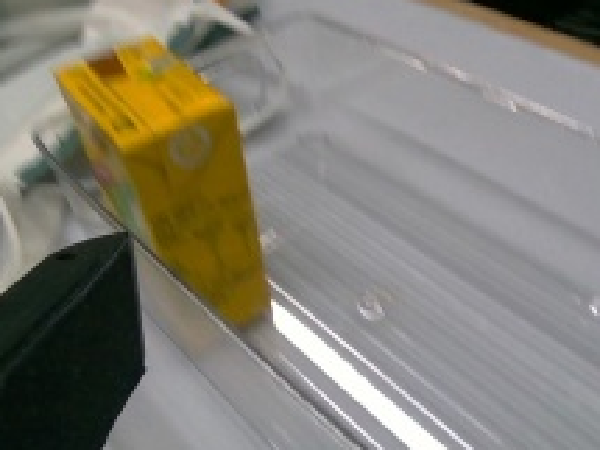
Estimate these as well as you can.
Give a pixel on the tray, and its distance along the optical axis in cm. If something is missing from the image, reply 'skip'.
(481,300), 28.0 cm
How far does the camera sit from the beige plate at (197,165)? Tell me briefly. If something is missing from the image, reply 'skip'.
skip
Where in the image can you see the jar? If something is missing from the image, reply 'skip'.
skip
